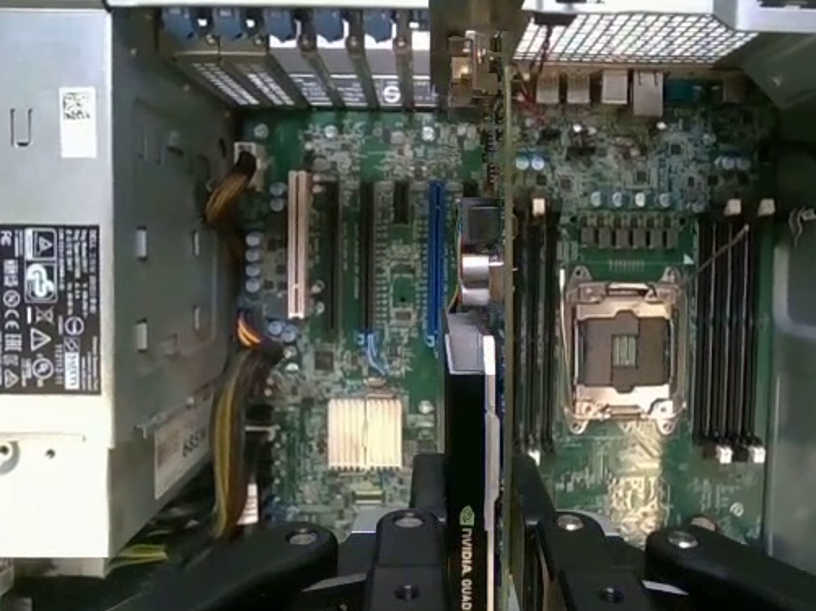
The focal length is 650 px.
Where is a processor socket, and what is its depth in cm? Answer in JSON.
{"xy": [626, 336], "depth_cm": 38.9}
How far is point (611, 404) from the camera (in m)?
0.391
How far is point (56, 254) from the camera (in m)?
0.240
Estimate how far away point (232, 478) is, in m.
0.316
